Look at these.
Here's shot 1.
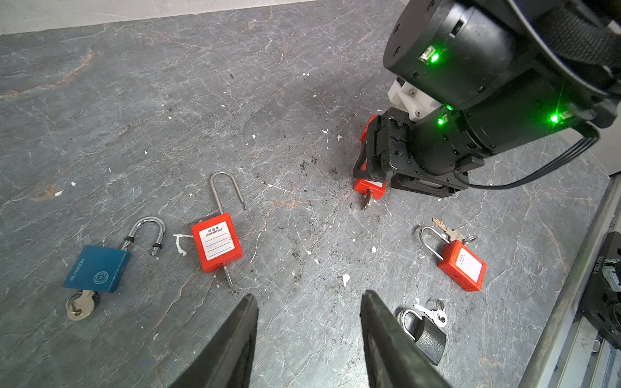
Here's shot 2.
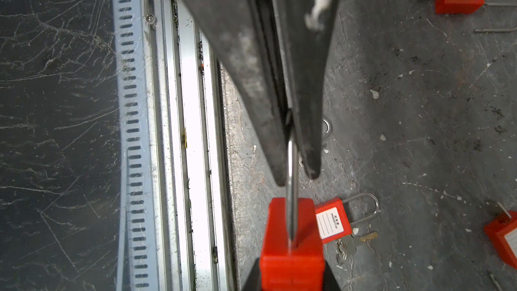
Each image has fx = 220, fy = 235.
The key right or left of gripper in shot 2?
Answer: right
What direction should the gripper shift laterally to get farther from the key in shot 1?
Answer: right
